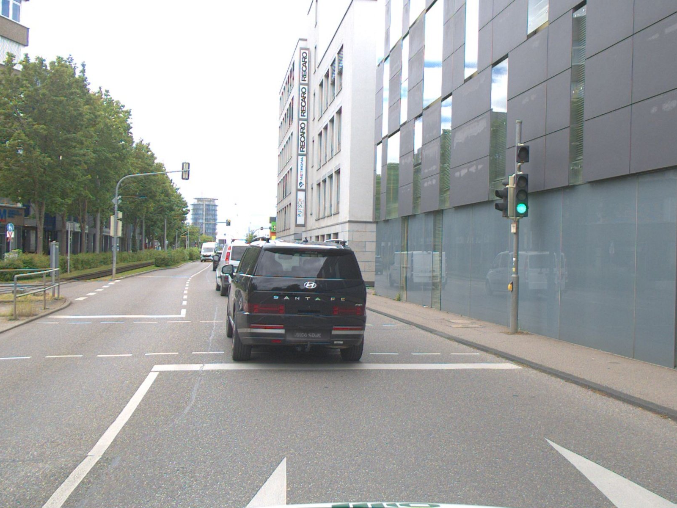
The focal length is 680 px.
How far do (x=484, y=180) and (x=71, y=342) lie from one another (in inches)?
405

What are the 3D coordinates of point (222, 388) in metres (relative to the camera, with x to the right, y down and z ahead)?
(-1.35, 1.50, 8.02)

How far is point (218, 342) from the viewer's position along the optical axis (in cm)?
1209

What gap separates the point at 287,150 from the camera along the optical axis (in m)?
75.8

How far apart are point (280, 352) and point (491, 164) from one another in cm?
923

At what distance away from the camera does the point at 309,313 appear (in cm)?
880

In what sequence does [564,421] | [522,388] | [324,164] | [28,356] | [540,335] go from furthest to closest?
[324,164], [540,335], [28,356], [522,388], [564,421]

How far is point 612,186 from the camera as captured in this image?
11.8 meters

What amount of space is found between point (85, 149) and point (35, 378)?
43.1m

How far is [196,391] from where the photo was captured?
25.9ft

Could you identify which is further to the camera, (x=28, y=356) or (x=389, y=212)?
(x=389, y=212)

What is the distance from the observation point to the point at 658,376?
915 cm

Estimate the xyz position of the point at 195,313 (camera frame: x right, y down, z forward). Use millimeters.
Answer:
(-3700, 1481, 17815)

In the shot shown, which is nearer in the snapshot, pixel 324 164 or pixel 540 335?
pixel 540 335

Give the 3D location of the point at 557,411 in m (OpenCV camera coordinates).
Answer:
(2.25, 1.55, 7.02)

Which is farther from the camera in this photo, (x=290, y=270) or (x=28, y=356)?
(x=28, y=356)

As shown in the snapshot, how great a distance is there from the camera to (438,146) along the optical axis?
21.2 metres

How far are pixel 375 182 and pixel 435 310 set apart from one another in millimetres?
10141

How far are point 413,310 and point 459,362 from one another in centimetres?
1051

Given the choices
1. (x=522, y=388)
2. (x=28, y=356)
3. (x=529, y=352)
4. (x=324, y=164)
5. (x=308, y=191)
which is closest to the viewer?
(x=522, y=388)

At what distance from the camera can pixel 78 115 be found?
4088 cm

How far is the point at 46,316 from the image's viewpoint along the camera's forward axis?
16476 mm

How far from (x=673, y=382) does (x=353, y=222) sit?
1097 inches
